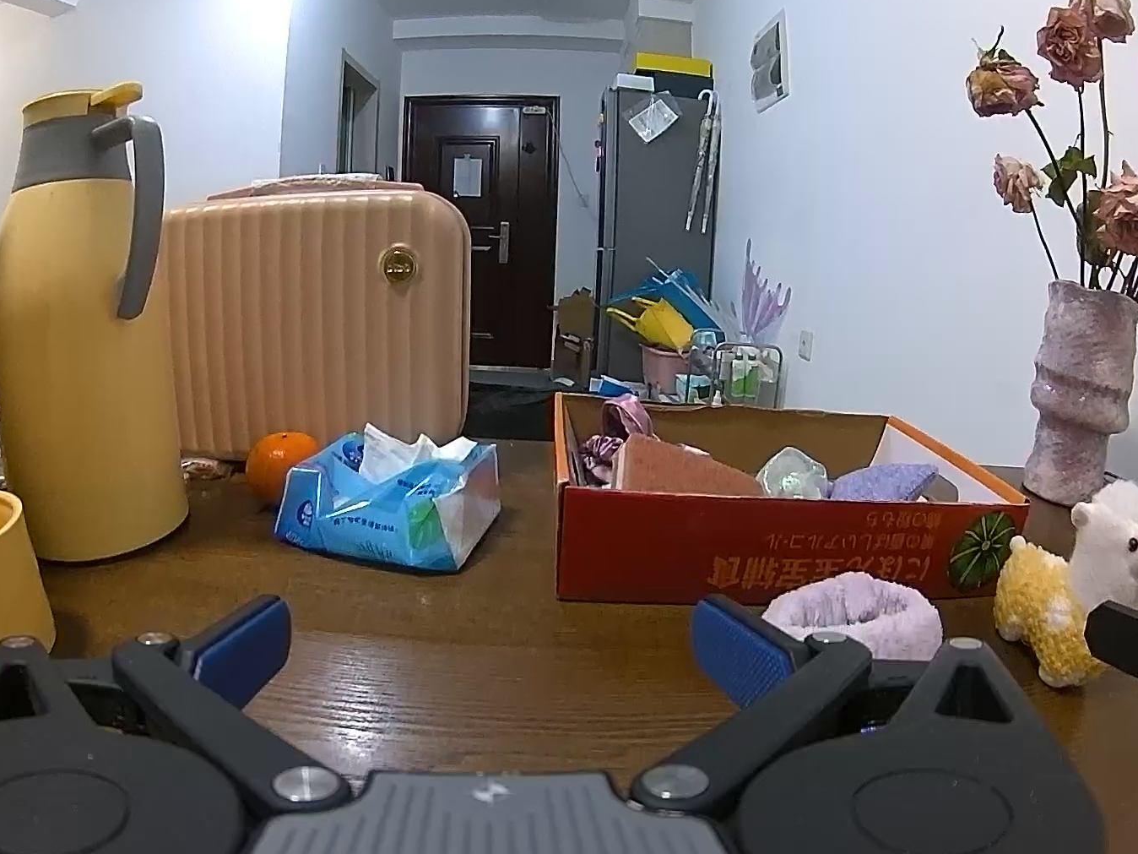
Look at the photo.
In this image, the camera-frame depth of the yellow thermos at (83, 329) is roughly 32.0 centimetres.
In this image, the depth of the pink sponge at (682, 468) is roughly 37.8 centimetres.
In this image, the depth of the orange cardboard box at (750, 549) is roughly 33.1 centimetres.
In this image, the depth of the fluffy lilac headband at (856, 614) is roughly 25.2 centimetres.
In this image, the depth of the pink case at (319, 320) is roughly 48.6 centimetres.
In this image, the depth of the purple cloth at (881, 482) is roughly 37.2 centimetres.
